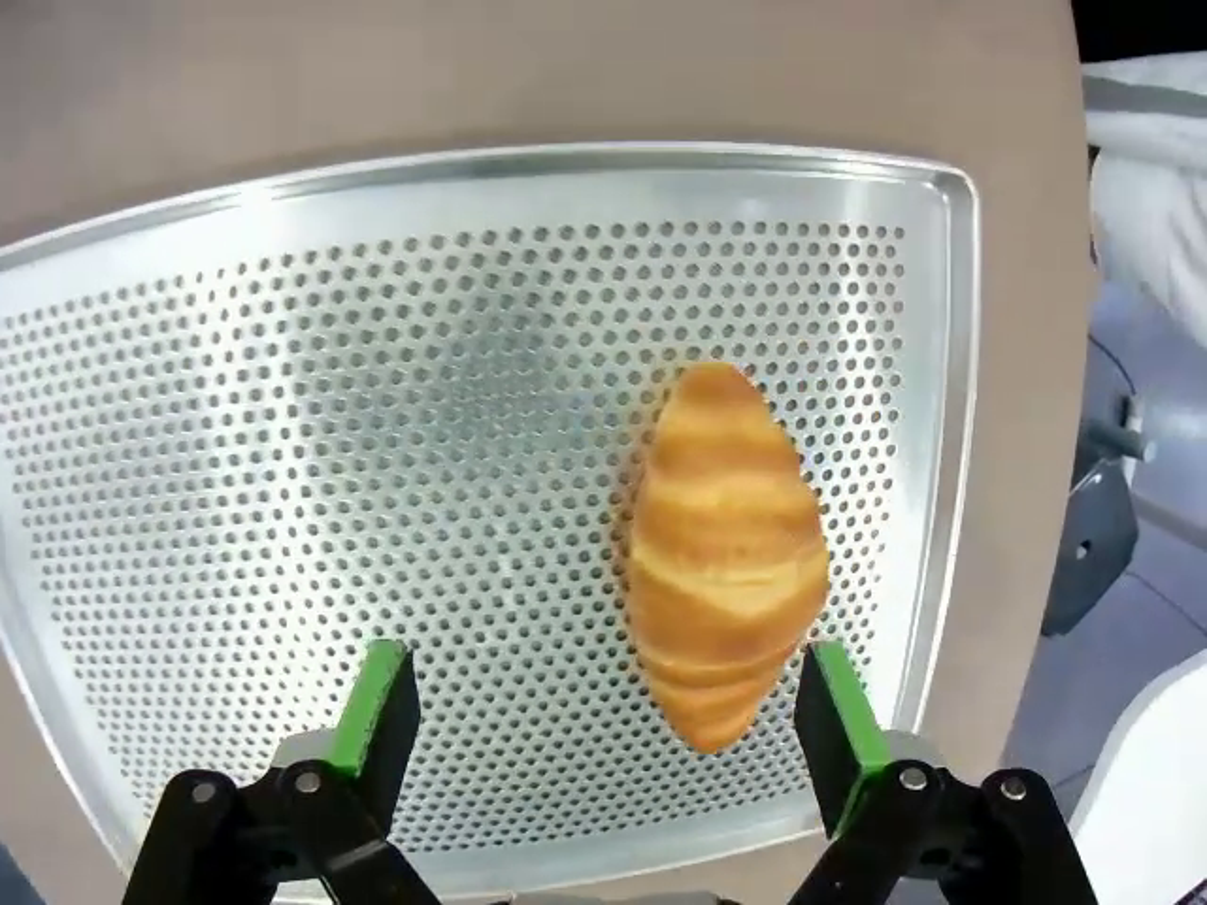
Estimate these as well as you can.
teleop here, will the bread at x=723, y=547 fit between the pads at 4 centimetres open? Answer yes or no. no
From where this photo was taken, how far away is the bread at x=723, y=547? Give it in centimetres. It's about 20.3 centimetres away.
